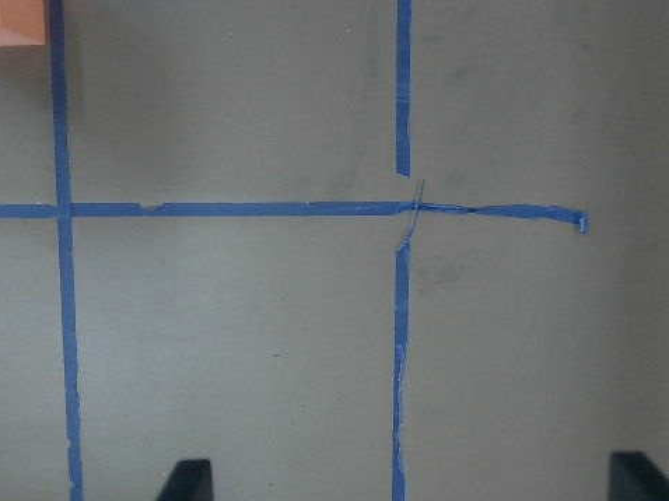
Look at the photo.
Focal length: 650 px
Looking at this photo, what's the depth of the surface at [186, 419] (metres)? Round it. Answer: 0.50 metres
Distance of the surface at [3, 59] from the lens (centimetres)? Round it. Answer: 47 centimetres
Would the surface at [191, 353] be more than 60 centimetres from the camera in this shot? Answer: nope
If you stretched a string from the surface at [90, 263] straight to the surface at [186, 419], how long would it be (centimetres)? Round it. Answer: 14 centimetres
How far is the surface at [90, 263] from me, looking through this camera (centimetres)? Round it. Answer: 48 centimetres
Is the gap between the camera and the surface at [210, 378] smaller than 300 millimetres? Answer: nope
